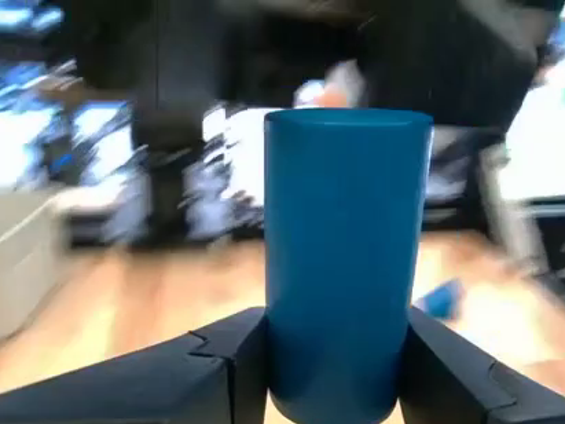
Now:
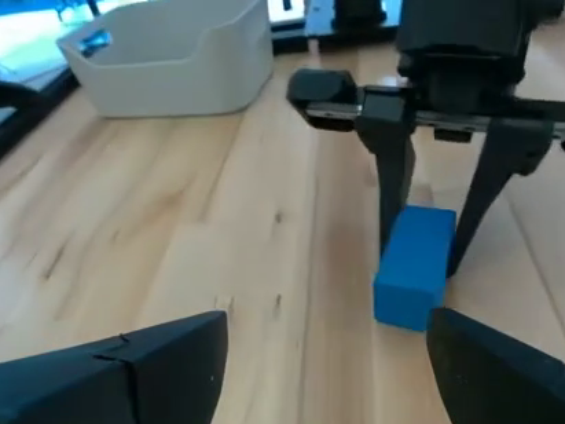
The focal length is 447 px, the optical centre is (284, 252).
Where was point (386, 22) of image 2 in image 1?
[199, 226]
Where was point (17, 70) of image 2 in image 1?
out of view
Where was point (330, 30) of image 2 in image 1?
[143, 231]
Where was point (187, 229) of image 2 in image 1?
out of view
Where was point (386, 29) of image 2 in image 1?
[199, 233]
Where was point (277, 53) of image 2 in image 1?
[75, 246]
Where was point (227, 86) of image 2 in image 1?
out of view
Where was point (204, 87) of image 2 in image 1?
out of view
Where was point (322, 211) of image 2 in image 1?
out of view
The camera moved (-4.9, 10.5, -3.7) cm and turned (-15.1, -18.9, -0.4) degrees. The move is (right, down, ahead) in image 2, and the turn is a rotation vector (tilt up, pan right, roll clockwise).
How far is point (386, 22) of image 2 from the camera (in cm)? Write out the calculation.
Same point in image 1: (199, 226)
Lens distortion: small
With the camera's turn undone = (199, 226) rotated by (15.1, 18.9, 0.4) degrees = (349, 103)
Parallax in y = 103 − 22 = 81 px
Pixels from centre = 103 − 252 = -149 px
Depth = (focal length × move down − pixels from centre × move ahead) ÷ parallax = (447 × 10.5 − (-149) × (-3.7)) ÷ 81 = (4693.5 − 551.3) ÷ 81 = 4142.2 ÷ 81 = 51.1 cm
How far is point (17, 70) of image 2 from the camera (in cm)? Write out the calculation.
Same point in image 1: out of view, so can't triangulate
Depth ≈ 310.3 cm
